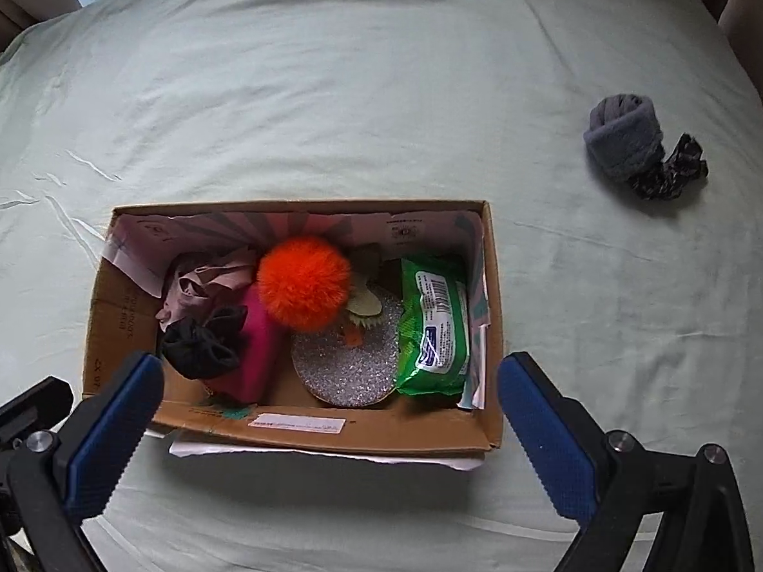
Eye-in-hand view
What would you say the width of the orange pompom @ (303, 276) is, in centimetres?
=> 6.7 cm
Find the distance between the green wipes pack @ (432, 326) and the camera. Measure in centimetres.
=> 26.5 cm
Can you tell how far the orange pompom @ (303, 276) is from the camera, in centimetres?
=> 27.1 cm
